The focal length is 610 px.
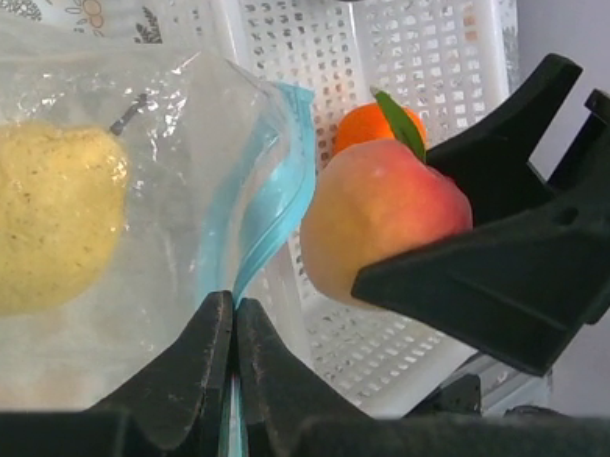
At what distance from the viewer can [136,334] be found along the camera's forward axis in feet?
1.166

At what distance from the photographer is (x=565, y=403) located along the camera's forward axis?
2.700 feet

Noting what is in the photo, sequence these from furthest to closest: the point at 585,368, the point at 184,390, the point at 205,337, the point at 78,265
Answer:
1. the point at 585,368
2. the point at 78,265
3. the point at 205,337
4. the point at 184,390

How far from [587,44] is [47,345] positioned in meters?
0.673

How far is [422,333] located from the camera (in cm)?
45.4

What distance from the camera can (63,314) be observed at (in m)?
0.324

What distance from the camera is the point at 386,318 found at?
1.537 feet

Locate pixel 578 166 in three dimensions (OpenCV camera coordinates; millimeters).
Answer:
(120, -28, 285)

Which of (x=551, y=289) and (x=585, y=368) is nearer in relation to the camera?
(x=551, y=289)

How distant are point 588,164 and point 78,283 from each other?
21.8cm

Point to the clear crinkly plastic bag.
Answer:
[177,150]

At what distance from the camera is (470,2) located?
1.495ft

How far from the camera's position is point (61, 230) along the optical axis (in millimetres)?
224

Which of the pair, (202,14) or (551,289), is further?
(202,14)

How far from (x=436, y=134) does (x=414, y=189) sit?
0.268 m

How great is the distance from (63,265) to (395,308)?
0.429 ft

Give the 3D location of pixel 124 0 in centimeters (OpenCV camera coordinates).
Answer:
(-10.5, -13.3, 34.7)

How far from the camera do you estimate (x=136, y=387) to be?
0.086 m
